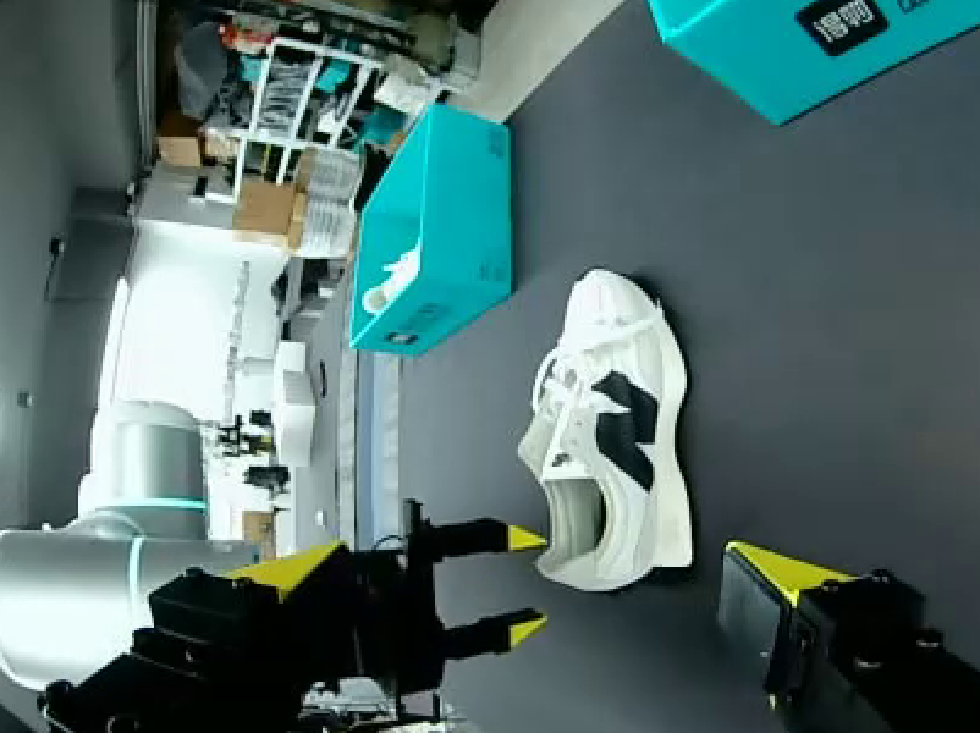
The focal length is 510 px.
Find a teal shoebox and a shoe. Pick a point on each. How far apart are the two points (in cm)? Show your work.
Teal shoebox: at (443, 196), depth: about 66.7 cm
Shoe: at (599, 458), depth: about 38.9 cm
Offset in the image plane: about 34.9 cm
Depth offset = 66.7 - 38.9 = 27.8 cm
Distance = sqrt(offset in the image plane^2 + depth offset^2) = sqrt(34.9^2 + 27.8^2) = 44.6 cm
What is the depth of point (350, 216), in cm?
284.7
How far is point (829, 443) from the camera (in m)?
0.313
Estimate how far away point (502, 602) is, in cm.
64.3
